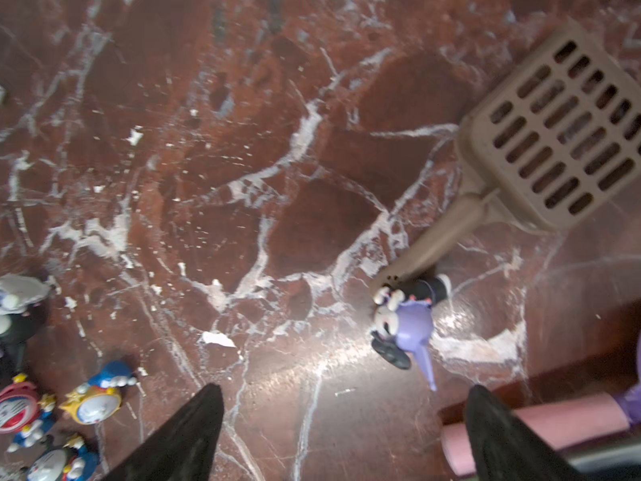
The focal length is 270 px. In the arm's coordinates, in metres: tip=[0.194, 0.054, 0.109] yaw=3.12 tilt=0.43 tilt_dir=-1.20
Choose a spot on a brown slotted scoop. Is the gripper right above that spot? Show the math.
Brown slotted scoop: pixel (561, 129)
Going straight down, the gripper lands at: (362, 306)
Offset right in the image ≈ 0.112 m
Offset up in the image ≈ 0.104 m
Image right, in the arm's axes = (cos(yaw), sin(yaw)) = (cos(3.12), sin(3.12)) = (-1.000, 0.022)
Image up, in the arm's axes = (-sin(yaw), cos(yaw)) = (-0.022, -1.000)
Move = offset right × image right + offset up × image up = 0.112 × (-1.000, 0.022) + 0.104 × (-0.022, -1.000) = (-0.114, -0.102) m
New position = tip + move = (0.194, 0.054) + (-0.114, -0.102) = (0.080, -0.048) m
Distance to move = √((-0.114)² + (-0.102)²) = 0.153 m
Lined up (within 0.02 m)? 0.153 ≥ 0.02, so no
